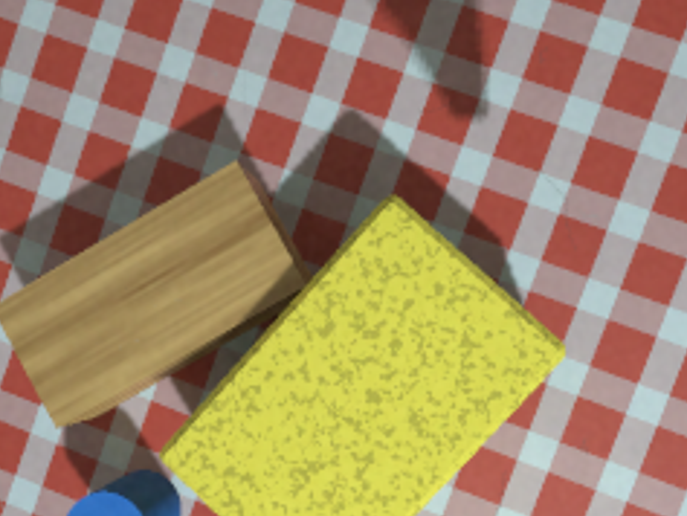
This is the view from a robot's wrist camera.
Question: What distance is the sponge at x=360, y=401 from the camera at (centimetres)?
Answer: 16.4 cm or so.

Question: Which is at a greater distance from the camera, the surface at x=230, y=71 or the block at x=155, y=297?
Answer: The surface at x=230, y=71, I'd say.

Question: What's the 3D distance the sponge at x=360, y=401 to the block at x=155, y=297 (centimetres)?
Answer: Roughly 6.0 cm.

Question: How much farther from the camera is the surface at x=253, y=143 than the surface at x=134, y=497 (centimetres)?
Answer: It's 3.0 cm deeper.

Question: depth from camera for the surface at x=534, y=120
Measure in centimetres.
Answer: Looks like 20.4 cm.

